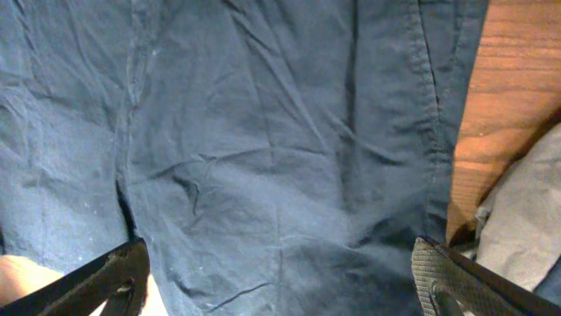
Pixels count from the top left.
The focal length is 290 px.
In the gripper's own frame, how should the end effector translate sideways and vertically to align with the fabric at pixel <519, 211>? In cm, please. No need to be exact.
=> Right: 16cm / down: 4cm
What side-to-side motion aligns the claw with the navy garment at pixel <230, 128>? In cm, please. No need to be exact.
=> Left: 4cm
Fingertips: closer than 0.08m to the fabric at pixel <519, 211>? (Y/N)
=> N
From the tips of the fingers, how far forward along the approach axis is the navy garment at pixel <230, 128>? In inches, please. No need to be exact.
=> 6in
